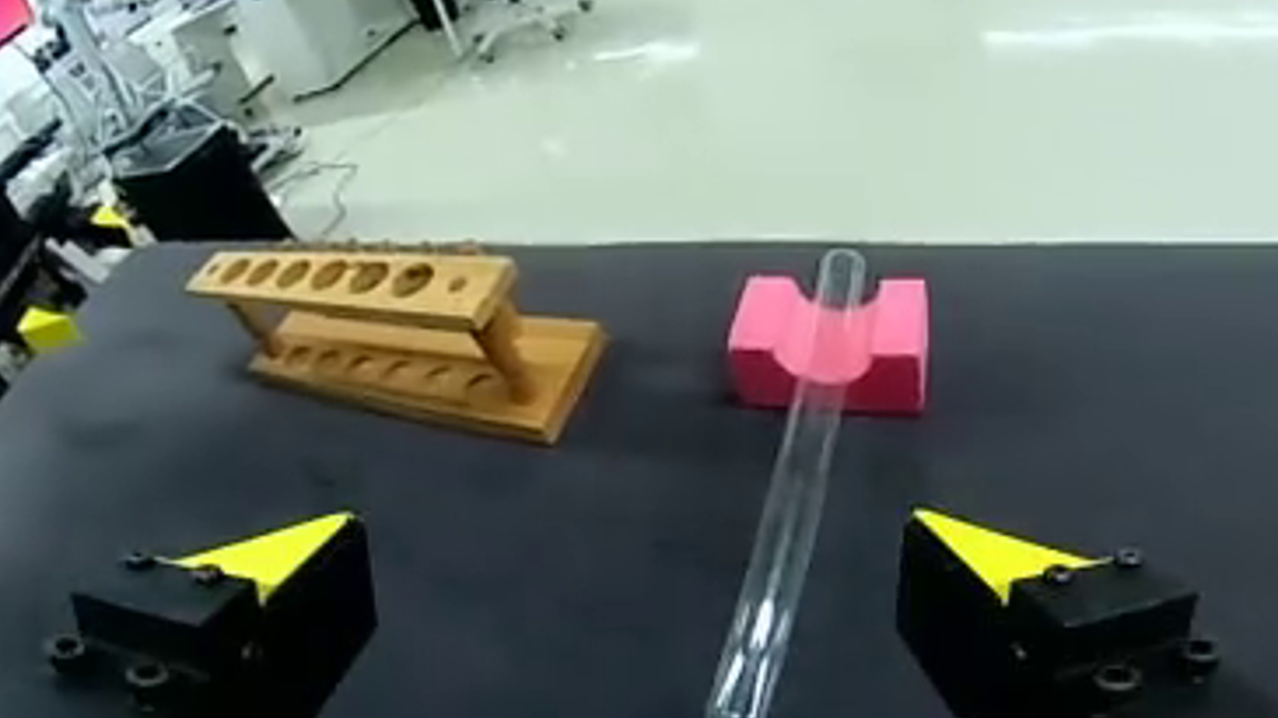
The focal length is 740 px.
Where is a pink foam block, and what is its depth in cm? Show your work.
Location: (866, 344)
Edge pixels: (729, 342), (925, 347)
Apparent size = √((925 - 729)² + (347 - 342)²) = 196 px
Physical size ≈ 7.8 cm
Depth = focal length · physical size / apparent size = 740 · 7.8 / 196 = 29.4 cm
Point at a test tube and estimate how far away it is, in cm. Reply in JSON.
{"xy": [782, 551], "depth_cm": 25.8}
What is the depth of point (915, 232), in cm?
160.6
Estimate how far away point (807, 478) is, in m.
0.278
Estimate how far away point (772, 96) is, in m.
2.243
